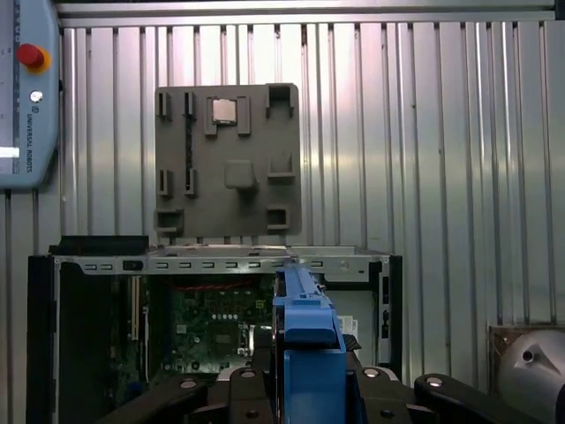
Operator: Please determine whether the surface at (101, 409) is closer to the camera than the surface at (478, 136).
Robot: Yes
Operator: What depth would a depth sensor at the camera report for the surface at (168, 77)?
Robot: 51.6 centimeters
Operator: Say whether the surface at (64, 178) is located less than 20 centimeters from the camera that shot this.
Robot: No
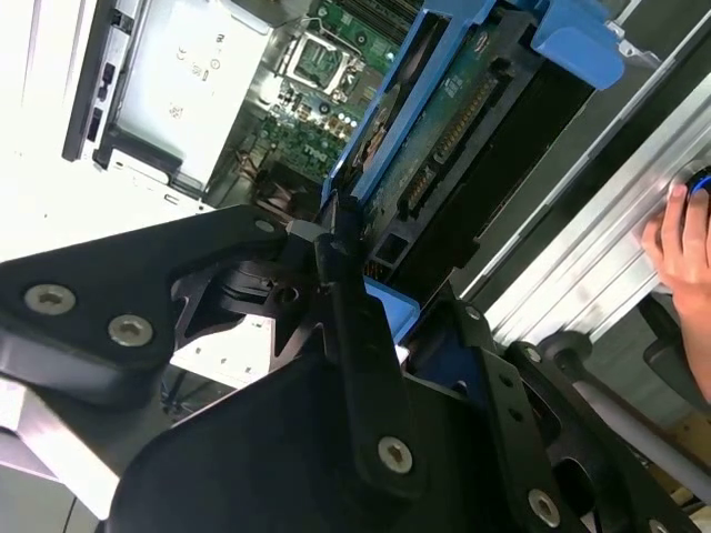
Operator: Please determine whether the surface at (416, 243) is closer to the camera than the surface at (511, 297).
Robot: Yes
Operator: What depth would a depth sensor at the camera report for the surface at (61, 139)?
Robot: 31.9 centimeters
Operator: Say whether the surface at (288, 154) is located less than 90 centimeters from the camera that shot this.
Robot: Yes
